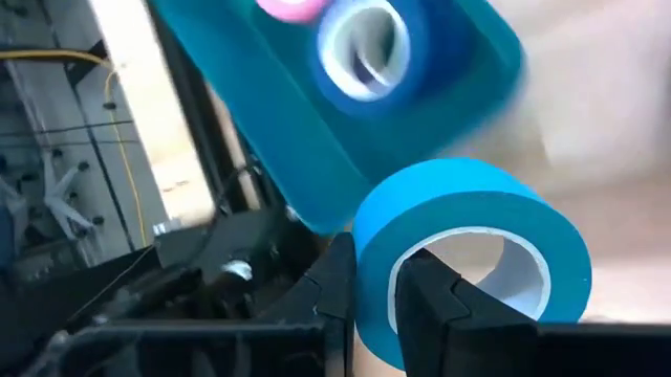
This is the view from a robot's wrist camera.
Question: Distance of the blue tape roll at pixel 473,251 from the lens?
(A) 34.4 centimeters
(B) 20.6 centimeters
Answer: B

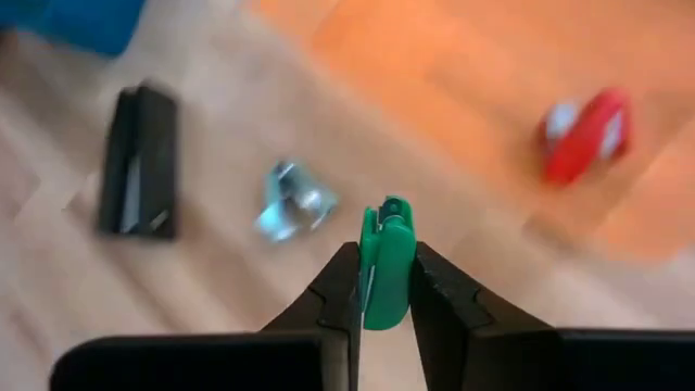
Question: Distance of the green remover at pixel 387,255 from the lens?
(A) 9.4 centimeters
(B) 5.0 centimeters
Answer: A

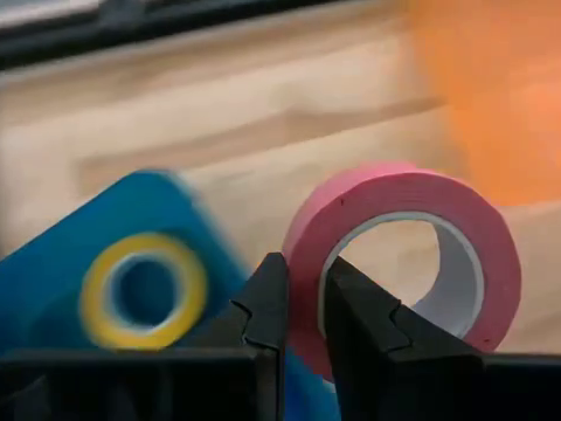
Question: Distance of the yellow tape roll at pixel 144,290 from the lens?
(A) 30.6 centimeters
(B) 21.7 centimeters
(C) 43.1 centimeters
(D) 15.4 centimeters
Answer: B

